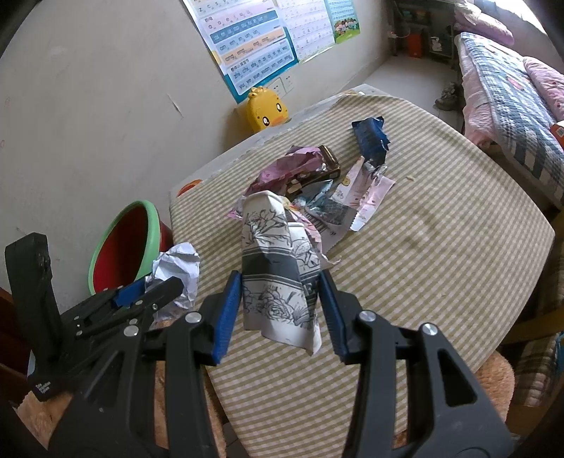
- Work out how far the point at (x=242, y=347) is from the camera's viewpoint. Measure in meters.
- 0.217 meters
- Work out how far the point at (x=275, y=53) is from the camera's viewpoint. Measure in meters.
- 0.676 meters
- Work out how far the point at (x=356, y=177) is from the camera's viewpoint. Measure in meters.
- 0.264 meters
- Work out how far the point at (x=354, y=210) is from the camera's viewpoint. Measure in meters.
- 0.221 meters
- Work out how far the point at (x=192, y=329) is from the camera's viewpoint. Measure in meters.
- 0.068 meters
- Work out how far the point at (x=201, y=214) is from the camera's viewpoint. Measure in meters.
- 0.351 meters
